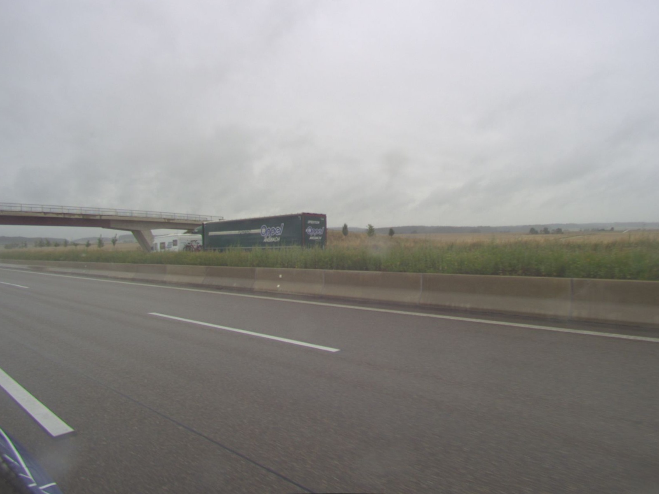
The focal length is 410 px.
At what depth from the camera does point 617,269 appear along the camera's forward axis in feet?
27.3

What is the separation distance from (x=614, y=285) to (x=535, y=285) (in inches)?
57.3

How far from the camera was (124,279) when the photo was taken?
22.9 metres

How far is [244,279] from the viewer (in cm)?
1575

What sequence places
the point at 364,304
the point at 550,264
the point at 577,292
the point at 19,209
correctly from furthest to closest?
the point at 19,209, the point at 364,304, the point at 550,264, the point at 577,292

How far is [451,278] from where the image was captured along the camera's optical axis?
10.1 metres

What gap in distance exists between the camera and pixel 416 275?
35.3 ft

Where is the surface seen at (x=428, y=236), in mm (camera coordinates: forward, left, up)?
(11896, -2882, 301)

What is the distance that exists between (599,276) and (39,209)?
233 feet

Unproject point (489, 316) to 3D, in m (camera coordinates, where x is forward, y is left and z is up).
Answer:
(9.31, -3.68, -1.55)

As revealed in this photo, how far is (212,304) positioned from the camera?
447 inches

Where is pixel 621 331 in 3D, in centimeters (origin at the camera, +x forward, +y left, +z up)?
(687, -497, -140)

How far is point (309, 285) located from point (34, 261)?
34.4 m

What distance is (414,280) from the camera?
1084 cm

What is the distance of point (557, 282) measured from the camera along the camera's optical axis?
854 centimetres

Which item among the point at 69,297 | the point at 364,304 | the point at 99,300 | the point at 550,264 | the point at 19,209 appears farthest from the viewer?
the point at 19,209

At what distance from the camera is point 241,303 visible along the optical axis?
11.7 m

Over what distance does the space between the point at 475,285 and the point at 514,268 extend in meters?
1.04

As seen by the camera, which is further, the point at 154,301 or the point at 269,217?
the point at 269,217

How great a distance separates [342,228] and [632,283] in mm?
23406

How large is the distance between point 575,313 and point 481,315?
1.81 m

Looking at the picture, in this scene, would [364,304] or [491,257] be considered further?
[364,304]

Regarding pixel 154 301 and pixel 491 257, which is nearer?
pixel 491 257
